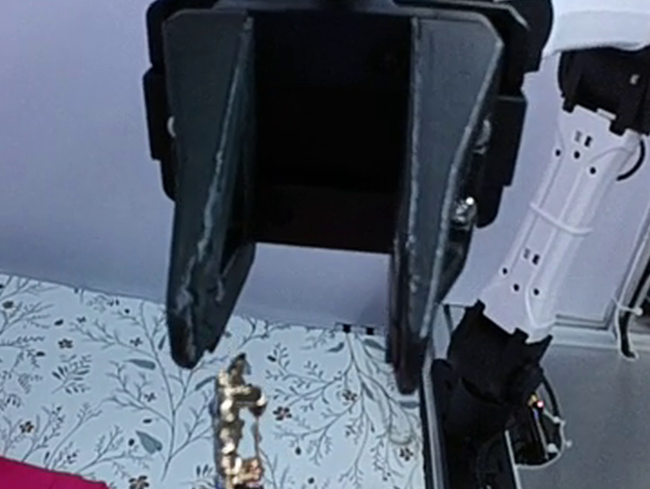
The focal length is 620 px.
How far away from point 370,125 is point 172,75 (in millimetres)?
55

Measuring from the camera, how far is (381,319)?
0.806m

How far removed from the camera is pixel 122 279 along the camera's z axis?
785 mm

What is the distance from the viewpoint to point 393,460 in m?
0.566

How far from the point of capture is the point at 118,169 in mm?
708

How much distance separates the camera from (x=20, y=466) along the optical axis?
18.41 inches

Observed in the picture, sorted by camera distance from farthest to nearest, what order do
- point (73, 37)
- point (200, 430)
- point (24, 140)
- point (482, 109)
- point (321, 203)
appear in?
point (24, 140) → point (73, 37) → point (200, 430) → point (321, 203) → point (482, 109)

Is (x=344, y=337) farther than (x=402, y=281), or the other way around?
(x=344, y=337)

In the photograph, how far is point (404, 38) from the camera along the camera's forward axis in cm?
13.9

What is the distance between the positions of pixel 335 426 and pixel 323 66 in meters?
0.505

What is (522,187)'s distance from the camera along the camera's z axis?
0.721 metres

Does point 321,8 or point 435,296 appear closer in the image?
point 435,296

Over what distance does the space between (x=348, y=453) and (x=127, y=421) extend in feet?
0.697

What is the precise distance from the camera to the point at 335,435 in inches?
23.10

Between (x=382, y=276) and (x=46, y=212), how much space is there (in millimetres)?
439

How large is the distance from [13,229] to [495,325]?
0.615 meters

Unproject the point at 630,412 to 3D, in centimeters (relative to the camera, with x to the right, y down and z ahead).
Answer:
(36.3, 19.7, 65.5)

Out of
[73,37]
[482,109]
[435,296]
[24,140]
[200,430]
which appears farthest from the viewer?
[24,140]

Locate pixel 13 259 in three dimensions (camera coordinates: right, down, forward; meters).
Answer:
(-0.427, 0.026, 0.777)

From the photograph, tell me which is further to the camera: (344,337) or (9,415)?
(344,337)

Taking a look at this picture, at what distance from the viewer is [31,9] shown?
60.9 cm

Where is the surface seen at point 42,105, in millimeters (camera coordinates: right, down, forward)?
(-334, -164, 668)

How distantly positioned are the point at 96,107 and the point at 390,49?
609 millimetres
